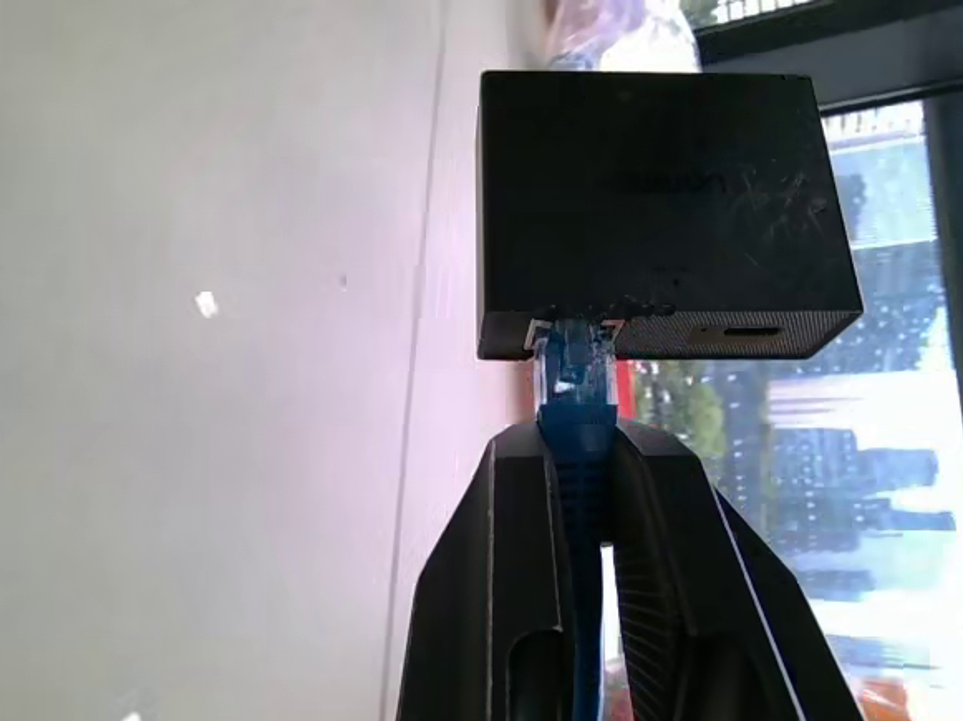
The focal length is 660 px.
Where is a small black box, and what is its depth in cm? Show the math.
Pixel: (665, 206)
Endpoints: (479, 215), (841, 215)
Apparent size = 841 - 479 = 362 px
Real size ≈ 5.5 cm
Depth = focal length · real size / apparent size = 660 · 5.5 / 362 = 10.0 cm
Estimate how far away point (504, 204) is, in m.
0.098
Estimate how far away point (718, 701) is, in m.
0.061
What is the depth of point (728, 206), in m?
0.098
